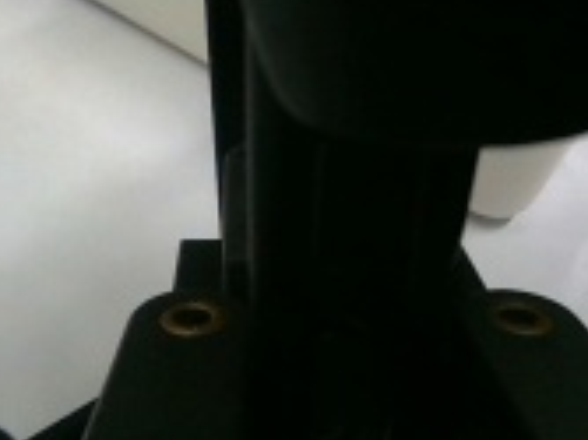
How far back from the lens is the case at pixel column 322, row 279 (meters)? Return JSON. Answer: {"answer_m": 0.073}
How far back from the lens is the spot at column 156, row 392 (meters)? Return JSON. Answer: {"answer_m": 0.067}
How far back from the lens is the spot at column 177, row 68 (meters)? Return JSON. Answer: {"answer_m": 0.359}
How far back from the lens is the spot at column 346, row 195 (meters)? Return JSON. Answer: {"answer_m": 0.068}
How far back from the lens is the spot at column 96, row 276 (meters)? Return JSON. Answer: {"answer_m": 0.263}
How far back from the lens is the spot at column 343, row 318 (meters)? Return JSON. Answer: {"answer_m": 0.075}
Give the depth of the spot at column 533, row 350 relative to the camera. (in meters) Return JSON. Answer: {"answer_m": 0.076}
Measure how far the spot at column 343, row 318 and the case at pixel column 322, row 279 are from each other. (in meters) Return JSON. Answer: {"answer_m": 0.005}
